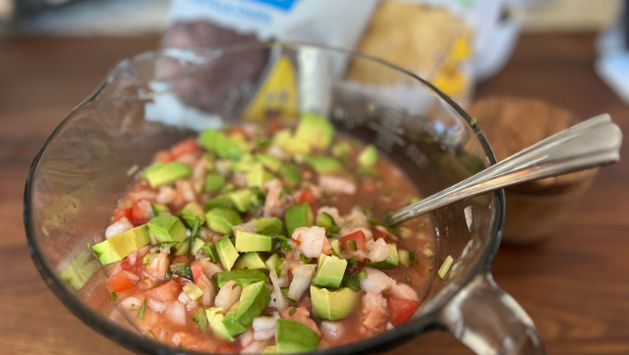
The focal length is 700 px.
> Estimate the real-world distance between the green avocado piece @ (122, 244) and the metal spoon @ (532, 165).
About 19.6 cm.
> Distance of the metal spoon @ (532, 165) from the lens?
About 30.0 cm.
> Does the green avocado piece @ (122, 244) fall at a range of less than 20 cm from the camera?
No.
